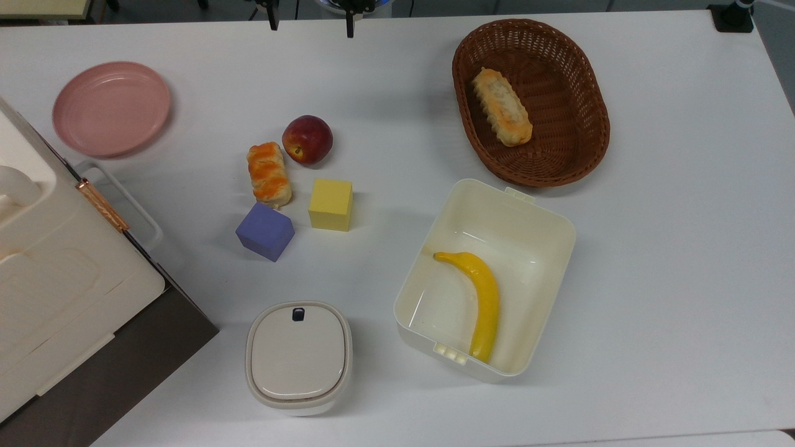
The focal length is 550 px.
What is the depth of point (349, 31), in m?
0.66
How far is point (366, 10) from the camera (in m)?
0.63
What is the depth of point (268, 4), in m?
0.64
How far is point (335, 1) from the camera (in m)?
0.61
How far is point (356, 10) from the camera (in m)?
0.64
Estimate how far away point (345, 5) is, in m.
0.63
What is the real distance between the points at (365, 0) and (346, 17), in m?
0.04
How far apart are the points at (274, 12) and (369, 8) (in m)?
0.12
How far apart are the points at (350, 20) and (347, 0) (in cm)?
3.0
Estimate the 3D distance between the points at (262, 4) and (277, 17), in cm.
4.2
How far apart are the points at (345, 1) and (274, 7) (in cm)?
9.4
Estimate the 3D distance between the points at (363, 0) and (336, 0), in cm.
2.9
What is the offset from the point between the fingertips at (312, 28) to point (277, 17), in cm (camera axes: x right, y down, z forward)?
-4.1, -1.2, -0.4
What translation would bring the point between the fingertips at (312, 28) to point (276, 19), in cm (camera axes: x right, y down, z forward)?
-4.2, -0.8, -0.7
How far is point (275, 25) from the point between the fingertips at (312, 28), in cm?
4.4
